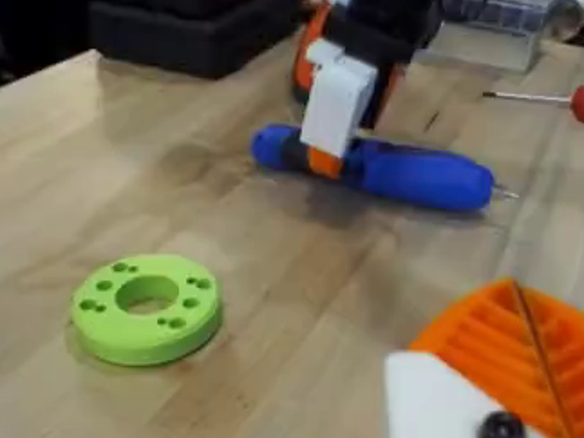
To fit around the round green disc seen at <145, 310>, the fingers should spread 8.7 centimetres.
